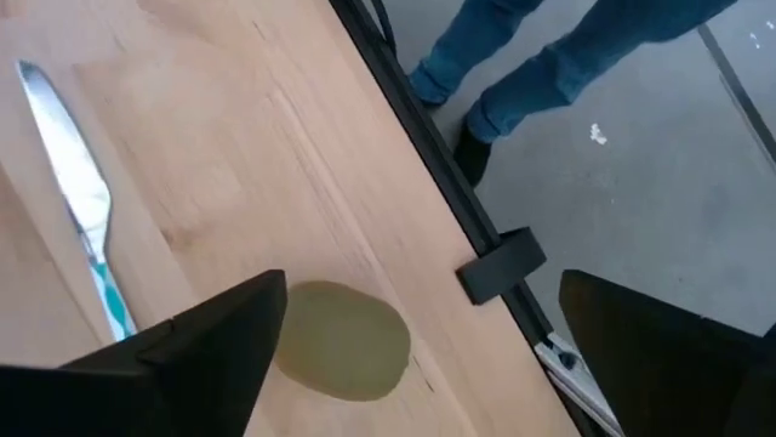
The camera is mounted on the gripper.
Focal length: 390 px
**Suppose the frame gets spun around a half turn. Would the teal-and-white handle then be to the left or right of the brownish-green oval fruit near column 343, row 347?
[A] right
[B] left**
A

**Of the teal-and-white handle and the brownish-green oval fruit near column 343, row 347, how many sit further right in the photo than the brownish-green oval fruit near column 343, row 347: one or none?
[A] one
[B] none**
B

